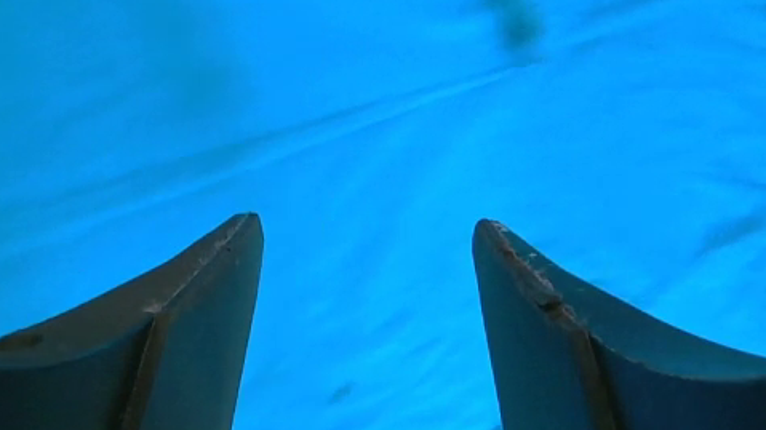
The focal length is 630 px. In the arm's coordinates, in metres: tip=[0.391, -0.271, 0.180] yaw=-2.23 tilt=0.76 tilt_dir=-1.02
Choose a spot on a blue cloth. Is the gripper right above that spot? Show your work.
Blue cloth: at (296, 59)
Spot straight below the gripper: (260, 136)
Offset right in the image ~ 0.017 m
Offset up in the image ~ 0.037 m
Image right, in the arm's axes = (cos(yaw), sin(yaw)) = (cos(-2.23), sin(-2.23)) = (-0.612, -0.790)
Image up, in the arm's axes = (-sin(yaw), cos(yaw)) = (0.790, -0.612)
Move = offset right * image right + offset up * image up = 0.017 * (-0.612, -0.790) + 0.037 * (0.790, -0.612) = (0.019, -0.036) m
New position = tip + move = (0.391, -0.271) + (0.019, -0.036) = (0.410, -0.307) m
Length of the move = sqrt(0.019**2 + (-0.036)**2) = 0.041 m
Lined up (within 0.02 m)? 0.041 >= 0.02, so no
